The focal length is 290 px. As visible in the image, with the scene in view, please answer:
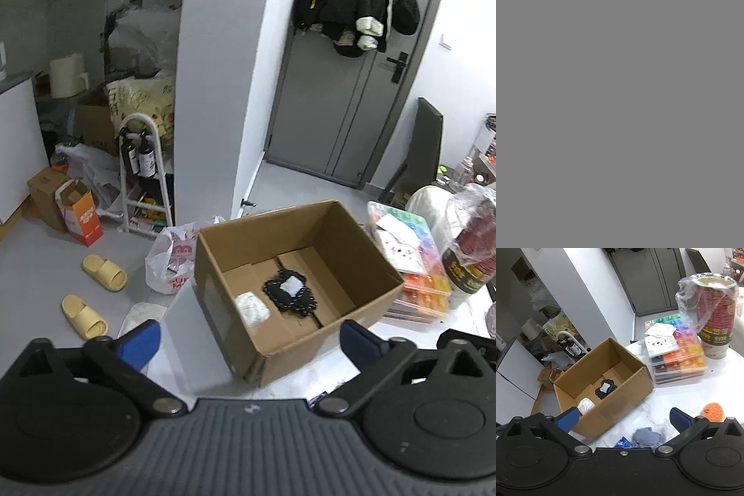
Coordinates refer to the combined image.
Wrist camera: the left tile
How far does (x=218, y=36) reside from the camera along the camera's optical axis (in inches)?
25.96

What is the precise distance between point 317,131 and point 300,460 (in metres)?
1.93

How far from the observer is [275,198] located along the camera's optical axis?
5.567 feet

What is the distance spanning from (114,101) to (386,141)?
5.274ft

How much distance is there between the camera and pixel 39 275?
1.08 metres

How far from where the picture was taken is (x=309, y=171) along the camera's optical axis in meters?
1.94

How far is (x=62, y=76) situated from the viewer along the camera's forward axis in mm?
1137

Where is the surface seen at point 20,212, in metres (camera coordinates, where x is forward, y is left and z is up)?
(1.250, 1.324, 0.215)

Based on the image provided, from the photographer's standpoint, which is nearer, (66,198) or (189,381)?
(189,381)

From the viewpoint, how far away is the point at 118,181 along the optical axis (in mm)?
1170

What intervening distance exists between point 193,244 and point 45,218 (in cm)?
89.0

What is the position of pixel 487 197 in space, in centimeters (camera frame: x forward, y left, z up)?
(31.0, -36.0, 7.8)

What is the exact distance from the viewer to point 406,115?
4.755ft

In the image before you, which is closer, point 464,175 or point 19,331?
point 19,331

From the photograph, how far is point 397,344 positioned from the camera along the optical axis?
88 millimetres

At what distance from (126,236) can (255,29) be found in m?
1.07

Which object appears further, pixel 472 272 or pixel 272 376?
pixel 472 272
